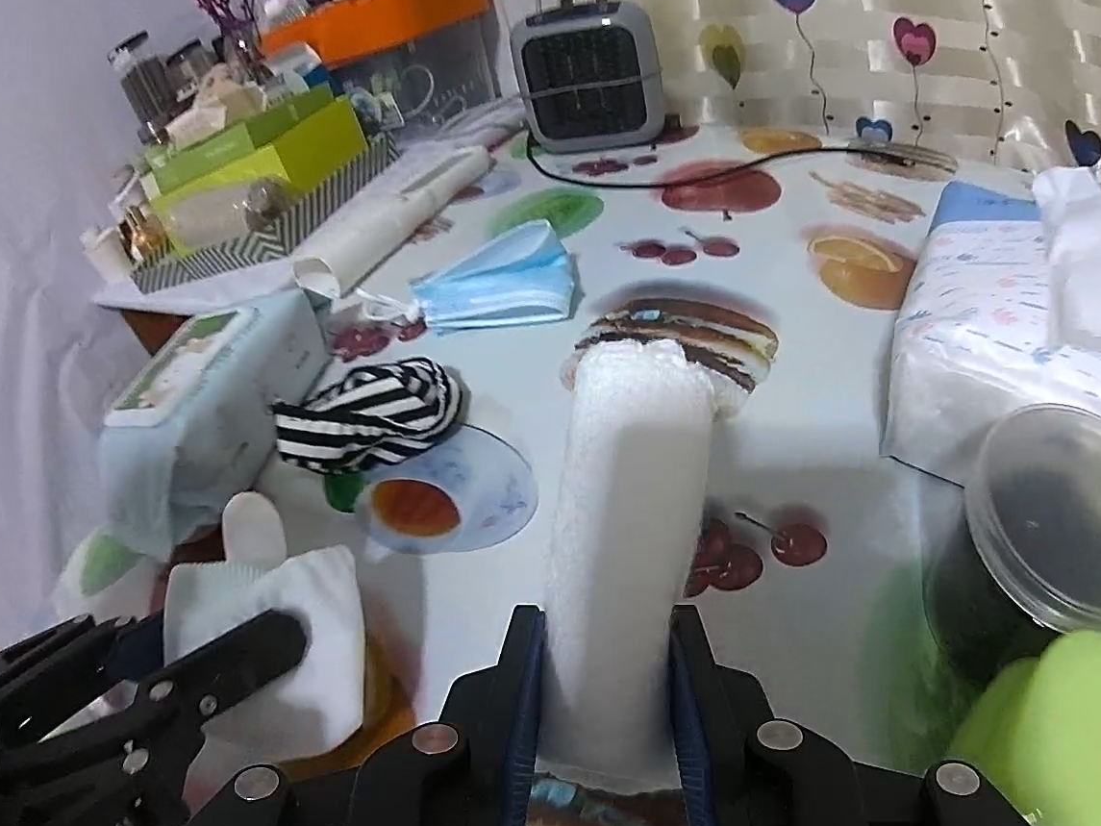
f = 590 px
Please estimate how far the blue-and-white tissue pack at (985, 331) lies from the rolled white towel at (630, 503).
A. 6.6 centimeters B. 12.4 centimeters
B
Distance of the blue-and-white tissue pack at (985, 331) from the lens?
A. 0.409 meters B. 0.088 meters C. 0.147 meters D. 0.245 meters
C
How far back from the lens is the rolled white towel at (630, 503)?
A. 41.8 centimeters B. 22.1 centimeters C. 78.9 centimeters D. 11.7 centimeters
D
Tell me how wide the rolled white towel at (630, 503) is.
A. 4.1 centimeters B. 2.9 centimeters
B
